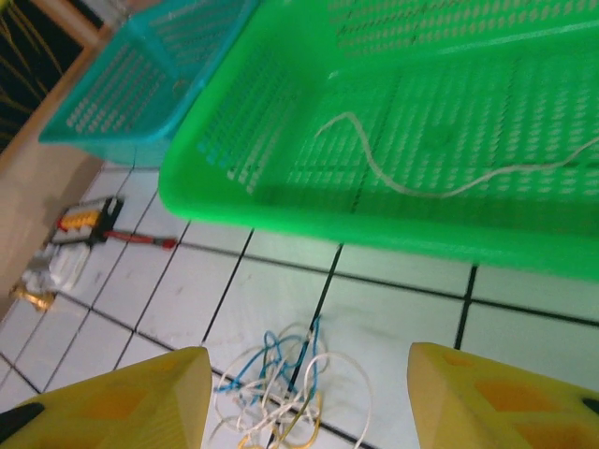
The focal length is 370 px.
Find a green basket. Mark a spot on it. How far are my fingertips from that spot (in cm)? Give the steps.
Where the fingertips would meet: pixel (307, 364), depth ≈ 9.3 cm
Green basket: pixel (464, 89), depth ≈ 30.0 cm
Ahead = object depth − fingertip depth = 30.0 − 9.3 = 20.7 cm
Right of the fingertips ≈ 13.3 cm
Down from the fingertips ≈ -14.8 cm
Total distance = √(ahead² + right² + down²) = √(20.7² + 13.3² + (-14.8)²) = 28.7 cm
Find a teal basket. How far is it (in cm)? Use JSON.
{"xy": [124, 112], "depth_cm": 60.0}
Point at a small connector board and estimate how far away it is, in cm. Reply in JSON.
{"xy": [86, 222], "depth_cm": 50.5}
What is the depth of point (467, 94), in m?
0.297
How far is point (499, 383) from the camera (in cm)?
7.0
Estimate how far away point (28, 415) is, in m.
0.062
